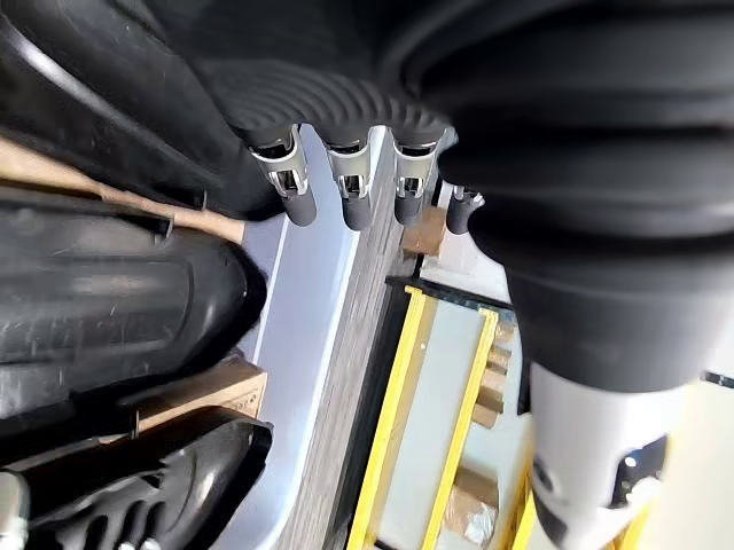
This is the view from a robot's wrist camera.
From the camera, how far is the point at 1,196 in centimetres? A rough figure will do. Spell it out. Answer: Twenty centimetres.
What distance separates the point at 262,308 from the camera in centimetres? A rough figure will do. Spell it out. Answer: Forty-three centimetres.
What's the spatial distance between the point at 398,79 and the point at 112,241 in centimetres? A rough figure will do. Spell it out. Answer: Thirty centimetres.
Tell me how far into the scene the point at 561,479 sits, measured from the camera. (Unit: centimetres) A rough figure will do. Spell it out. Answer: Seven centimetres.
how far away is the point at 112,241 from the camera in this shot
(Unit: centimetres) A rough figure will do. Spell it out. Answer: Twenty-eight centimetres.
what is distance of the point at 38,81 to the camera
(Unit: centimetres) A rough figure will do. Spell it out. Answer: Twenty-three centimetres.
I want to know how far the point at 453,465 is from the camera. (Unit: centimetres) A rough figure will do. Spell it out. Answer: One hundred thirty-three centimetres.
